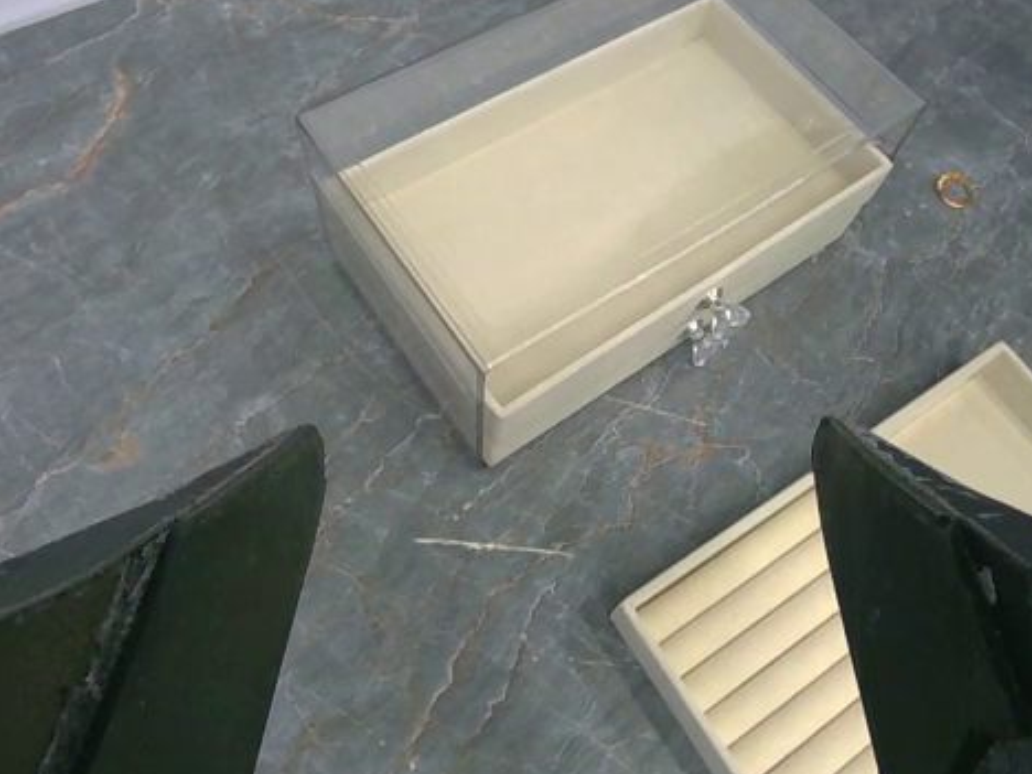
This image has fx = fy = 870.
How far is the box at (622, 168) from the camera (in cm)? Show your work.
Physical size ~ 17.4 cm
Edges: (545, 7), (711, 353)
Size in pixels = sqrt((711 - 545)**2 + (353 - 7)**2) = 384 px
Depth = focal length * physical size / size in pixels = 870 * 17.4 / 384 = 39.4 cm
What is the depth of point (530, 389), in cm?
33.6
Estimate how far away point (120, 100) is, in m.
0.46
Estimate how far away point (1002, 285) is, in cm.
46.5
